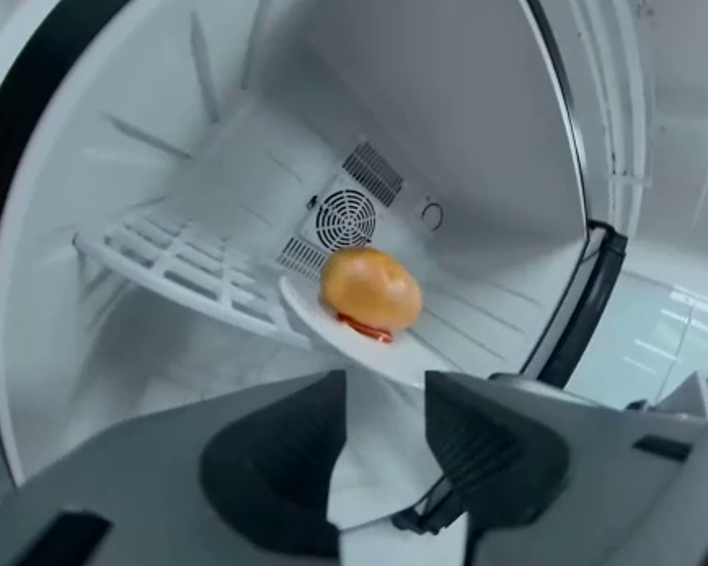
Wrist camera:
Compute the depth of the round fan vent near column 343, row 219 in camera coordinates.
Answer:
Estimated at 27.9 centimeters.
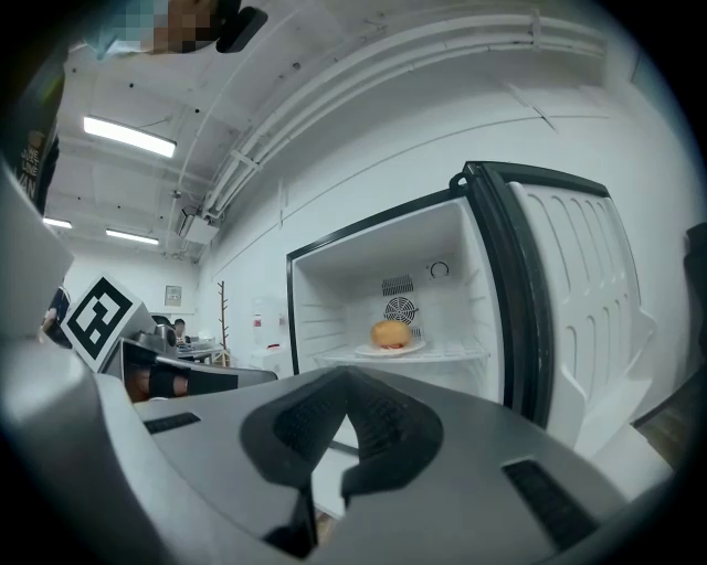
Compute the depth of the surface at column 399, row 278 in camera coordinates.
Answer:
Estimated at 44.5 centimeters.
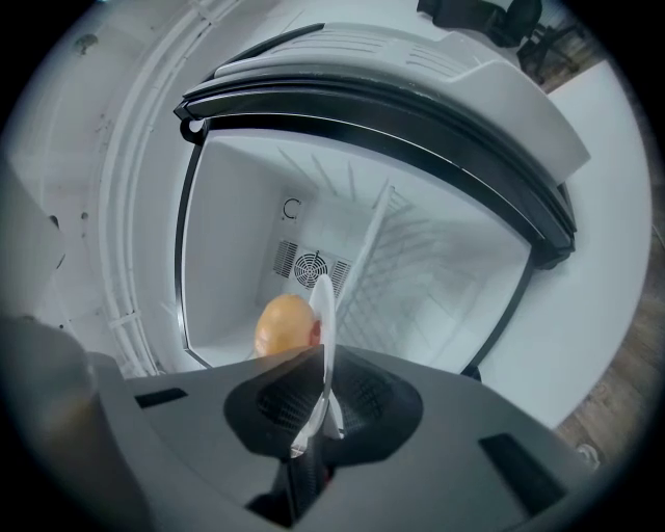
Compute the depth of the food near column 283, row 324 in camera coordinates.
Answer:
Estimated at 13.9 centimeters.
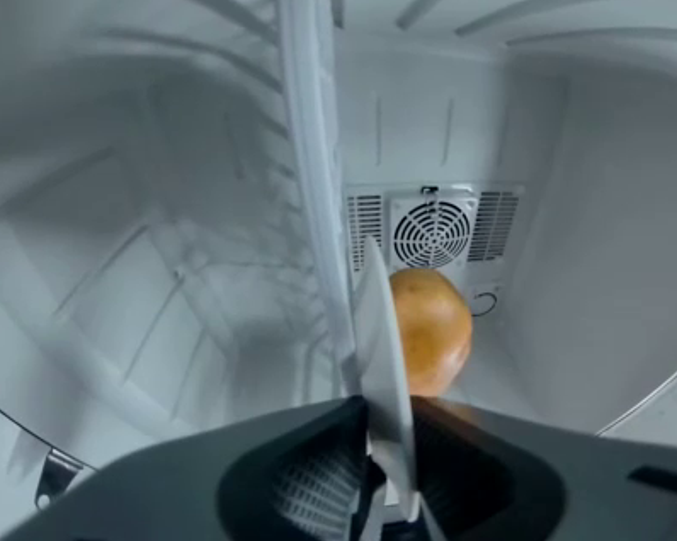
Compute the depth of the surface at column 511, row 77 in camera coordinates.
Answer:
Estimated at 14.4 centimeters.
